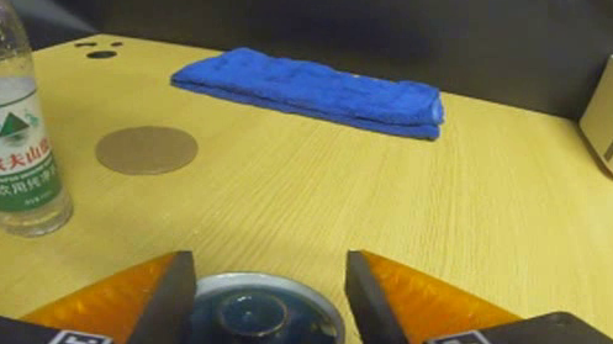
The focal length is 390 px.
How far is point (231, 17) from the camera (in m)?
0.620
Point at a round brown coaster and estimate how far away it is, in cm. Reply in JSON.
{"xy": [144, 149], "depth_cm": 38.0}
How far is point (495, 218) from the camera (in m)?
0.320
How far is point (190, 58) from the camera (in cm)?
64.6
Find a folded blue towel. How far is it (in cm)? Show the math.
Pixel: (310, 91)
Endpoints: (185, 66), (443, 116)
Size in the image = √((443 − 185)² + (116 − 66)²) = 263 px
Actual size ≈ 36.3 cm
Depth = focal length × actual size / size in the image = 390 × 36.3 / 263 = 53.8 cm
